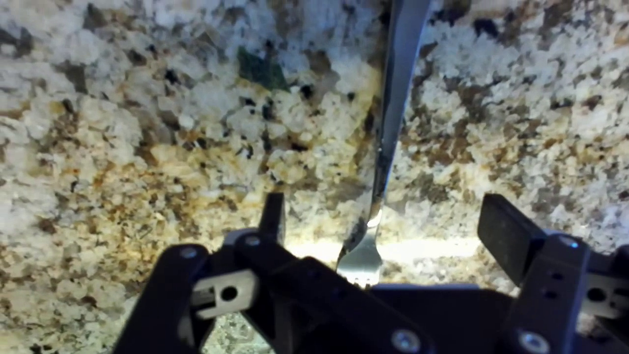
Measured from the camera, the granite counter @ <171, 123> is 16cm away.
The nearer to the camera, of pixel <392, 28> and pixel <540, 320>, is pixel <540, 320>.
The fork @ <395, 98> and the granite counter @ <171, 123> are 10cm apart.
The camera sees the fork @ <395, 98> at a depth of 17cm.
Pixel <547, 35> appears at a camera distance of 16cm.
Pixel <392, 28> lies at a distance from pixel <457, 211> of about 10cm.
